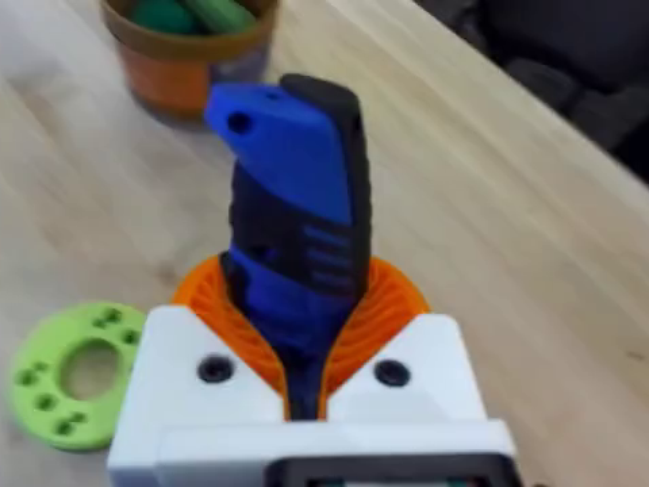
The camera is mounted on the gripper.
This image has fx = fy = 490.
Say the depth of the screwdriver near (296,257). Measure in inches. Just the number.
6.3
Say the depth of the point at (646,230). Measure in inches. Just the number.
17.9
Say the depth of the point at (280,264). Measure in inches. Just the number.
6.4
